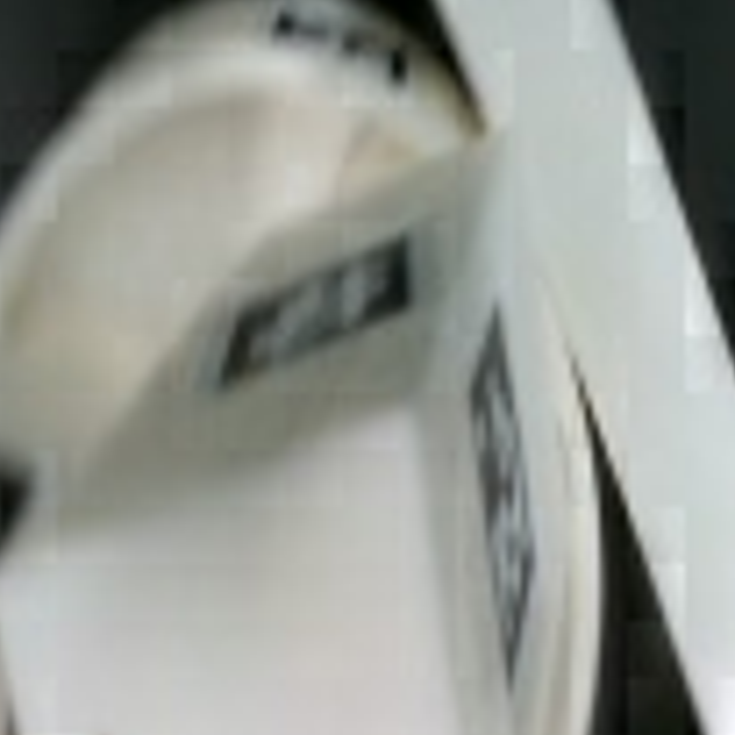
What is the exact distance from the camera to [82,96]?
19.5 centimetres

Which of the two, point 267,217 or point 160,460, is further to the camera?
point 267,217

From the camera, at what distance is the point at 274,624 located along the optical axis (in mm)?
98

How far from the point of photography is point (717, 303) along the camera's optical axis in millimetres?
196

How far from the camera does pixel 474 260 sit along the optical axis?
123mm

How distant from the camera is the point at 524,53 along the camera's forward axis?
6.28 inches

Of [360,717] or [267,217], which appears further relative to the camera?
[267,217]

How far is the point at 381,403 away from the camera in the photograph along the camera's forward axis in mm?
98

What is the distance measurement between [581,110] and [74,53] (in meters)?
0.085

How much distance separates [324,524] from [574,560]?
0.088m

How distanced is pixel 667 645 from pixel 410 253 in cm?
10.0

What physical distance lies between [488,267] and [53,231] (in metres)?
0.076

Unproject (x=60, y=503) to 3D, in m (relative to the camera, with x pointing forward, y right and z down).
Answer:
(0.106, -0.027, 0.007)

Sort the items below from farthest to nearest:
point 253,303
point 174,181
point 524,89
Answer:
1. point 174,181
2. point 524,89
3. point 253,303

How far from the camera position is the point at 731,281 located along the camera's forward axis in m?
0.195

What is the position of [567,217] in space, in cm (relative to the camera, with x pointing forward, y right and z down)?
(16.4, 2.9, -1.2)

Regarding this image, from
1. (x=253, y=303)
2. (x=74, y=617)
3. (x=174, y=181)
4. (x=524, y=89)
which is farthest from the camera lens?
(x=174, y=181)

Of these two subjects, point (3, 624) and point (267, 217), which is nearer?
point (3, 624)

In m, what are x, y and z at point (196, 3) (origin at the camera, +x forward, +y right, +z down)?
(0.191, -0.028, -0.034)

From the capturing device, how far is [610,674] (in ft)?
0.687

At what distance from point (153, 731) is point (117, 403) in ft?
0.254

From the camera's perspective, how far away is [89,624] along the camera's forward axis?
0.099 m
